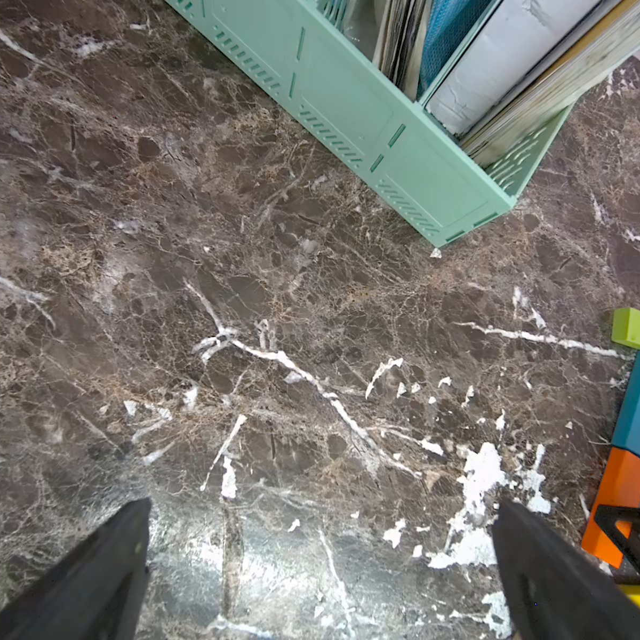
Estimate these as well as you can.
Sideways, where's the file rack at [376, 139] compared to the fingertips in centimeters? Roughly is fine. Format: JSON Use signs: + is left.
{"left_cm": -4}

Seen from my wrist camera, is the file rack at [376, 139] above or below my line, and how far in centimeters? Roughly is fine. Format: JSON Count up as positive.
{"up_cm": 8}

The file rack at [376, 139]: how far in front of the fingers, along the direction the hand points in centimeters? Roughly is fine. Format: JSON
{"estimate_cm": 21}

